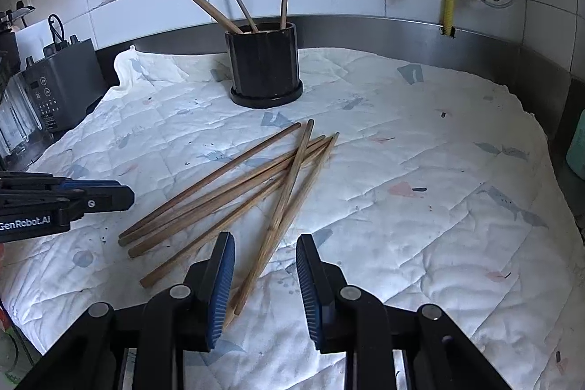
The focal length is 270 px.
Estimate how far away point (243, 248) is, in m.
0.196
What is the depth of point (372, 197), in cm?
22.3
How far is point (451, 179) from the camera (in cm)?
22.3
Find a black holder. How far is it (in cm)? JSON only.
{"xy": [265, 57], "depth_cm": 34.8}
